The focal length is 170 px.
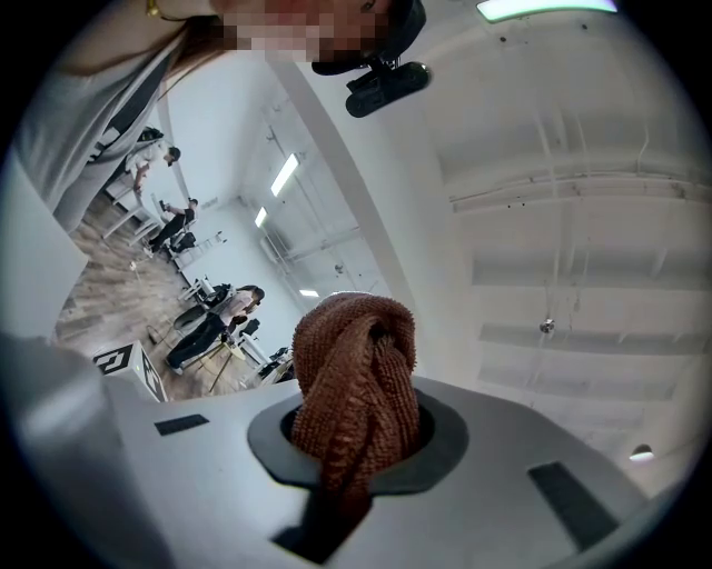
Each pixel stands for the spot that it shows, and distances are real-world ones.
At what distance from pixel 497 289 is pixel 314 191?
3836 mm

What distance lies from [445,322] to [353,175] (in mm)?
1976

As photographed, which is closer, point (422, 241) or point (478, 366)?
point (422, 241)

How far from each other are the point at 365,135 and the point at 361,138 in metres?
0.086

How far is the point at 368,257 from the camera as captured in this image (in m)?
3.578

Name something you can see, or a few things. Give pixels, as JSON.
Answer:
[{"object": "bunched brown cloth", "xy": [356, 367]}]

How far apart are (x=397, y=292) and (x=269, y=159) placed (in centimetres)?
427.2

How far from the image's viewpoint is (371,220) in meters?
1.184

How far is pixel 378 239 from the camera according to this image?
1254 mm

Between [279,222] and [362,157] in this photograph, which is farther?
[279,222]

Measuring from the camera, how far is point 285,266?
628.7 centimetres

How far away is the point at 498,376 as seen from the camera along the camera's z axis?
10.612 ft

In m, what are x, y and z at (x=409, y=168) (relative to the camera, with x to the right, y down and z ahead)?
(0.512, -1.194, 1.452)

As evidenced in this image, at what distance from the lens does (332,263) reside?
4561mm

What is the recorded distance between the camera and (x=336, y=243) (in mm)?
3891

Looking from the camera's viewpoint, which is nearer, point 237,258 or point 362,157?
point 362,157

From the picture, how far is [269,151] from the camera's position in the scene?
300.4cm

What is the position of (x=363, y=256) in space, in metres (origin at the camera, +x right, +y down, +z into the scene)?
(0.095, -0.681, 3.654)
